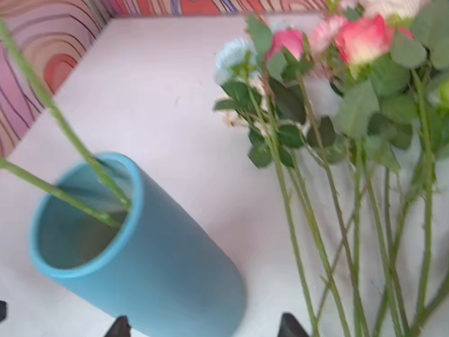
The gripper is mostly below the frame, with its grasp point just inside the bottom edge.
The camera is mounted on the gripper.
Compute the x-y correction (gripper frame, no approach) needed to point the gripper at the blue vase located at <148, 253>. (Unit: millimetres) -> The gripper should go 30 mm to the left and 29 mm down.
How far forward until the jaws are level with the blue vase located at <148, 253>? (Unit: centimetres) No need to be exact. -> It's 6 cm.
